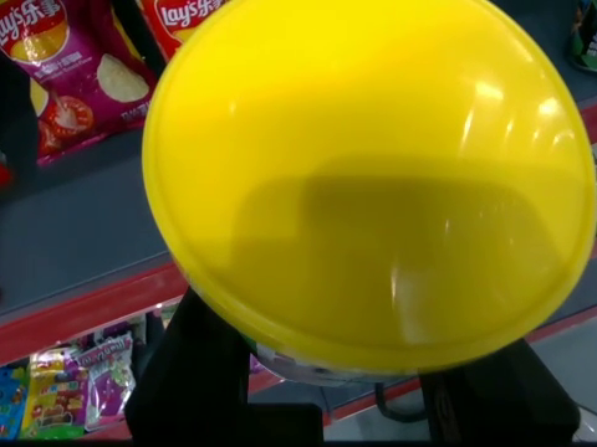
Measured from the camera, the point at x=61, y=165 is 42.7 cm away.
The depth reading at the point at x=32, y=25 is 36.5 cm.
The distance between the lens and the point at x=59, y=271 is 35.0 cm.
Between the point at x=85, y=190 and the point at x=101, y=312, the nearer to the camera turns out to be the point at x=101, y=312.
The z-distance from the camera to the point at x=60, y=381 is 69.4 cm.
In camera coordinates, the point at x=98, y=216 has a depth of 37.7 cm.
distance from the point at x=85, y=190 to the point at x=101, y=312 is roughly 13.0 cm
